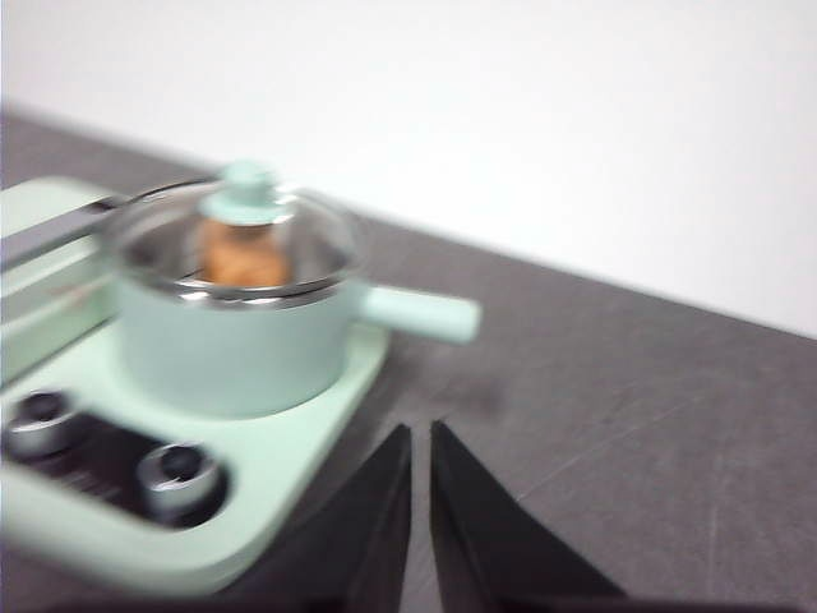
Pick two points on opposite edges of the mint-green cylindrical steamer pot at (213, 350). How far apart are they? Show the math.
Physical size ≈ 15.1 cm
Edge pixels: (245, 163), (320, 391)
Apparent size = √((320 - 245)² + (391 - 163)²) = 240 px
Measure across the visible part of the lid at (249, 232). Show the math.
Physical size ≈ 15.4 cm
Edge pixels: (118, 264), (344, 210)
Apparent size = √((344 - 118)² + (264 - 210)²) = 232 px
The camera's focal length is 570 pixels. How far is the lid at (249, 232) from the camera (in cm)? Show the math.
Depth = focal length × physical size / apparent size = 570 × 15.4 / 232 = 37.8 cm
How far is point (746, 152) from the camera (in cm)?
64.0
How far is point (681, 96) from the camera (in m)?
0.633
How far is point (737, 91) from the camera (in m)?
0.617
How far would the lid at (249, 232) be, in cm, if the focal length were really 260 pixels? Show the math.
Depth = focal length × physical size / apparent size = 260 × 15.4 / 232 = 17.3 cm
